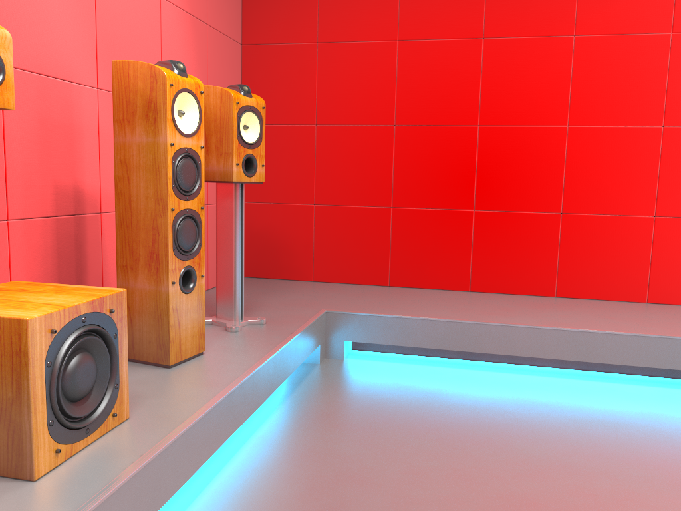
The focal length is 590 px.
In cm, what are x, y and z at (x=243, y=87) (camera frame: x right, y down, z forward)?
(-41, -71, 249)

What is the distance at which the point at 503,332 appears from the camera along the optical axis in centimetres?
282

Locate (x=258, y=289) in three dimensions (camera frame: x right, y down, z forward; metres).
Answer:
(-0.49, 0.20, 3.52)

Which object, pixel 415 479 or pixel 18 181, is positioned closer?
pixel 415 479

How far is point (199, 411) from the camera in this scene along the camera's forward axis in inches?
65.6

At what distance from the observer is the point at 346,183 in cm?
371

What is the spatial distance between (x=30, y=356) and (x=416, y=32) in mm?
2957

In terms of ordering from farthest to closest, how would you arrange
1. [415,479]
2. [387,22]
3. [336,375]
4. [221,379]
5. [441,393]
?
1. [387,22]
2. [336,375]
3. [441,393]
4. [221,379]
5. [415,479]

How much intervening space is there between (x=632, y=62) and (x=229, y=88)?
2.26 m

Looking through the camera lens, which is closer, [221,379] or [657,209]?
[221,379]

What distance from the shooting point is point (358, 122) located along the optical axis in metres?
3.65

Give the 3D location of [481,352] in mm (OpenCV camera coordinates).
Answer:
(731, 504, 3049)

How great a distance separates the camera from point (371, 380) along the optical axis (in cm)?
272

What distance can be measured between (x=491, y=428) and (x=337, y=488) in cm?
73

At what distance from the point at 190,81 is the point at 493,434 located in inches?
65.2

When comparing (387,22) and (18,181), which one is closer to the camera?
(18,181)

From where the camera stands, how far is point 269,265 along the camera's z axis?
3893 mm

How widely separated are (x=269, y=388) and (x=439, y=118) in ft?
6.77

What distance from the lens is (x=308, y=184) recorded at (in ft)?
12.4

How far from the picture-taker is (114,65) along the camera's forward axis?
198cm

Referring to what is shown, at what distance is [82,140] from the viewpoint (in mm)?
2295

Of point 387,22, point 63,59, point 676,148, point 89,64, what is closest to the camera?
point 63,59

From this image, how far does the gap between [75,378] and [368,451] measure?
102cm
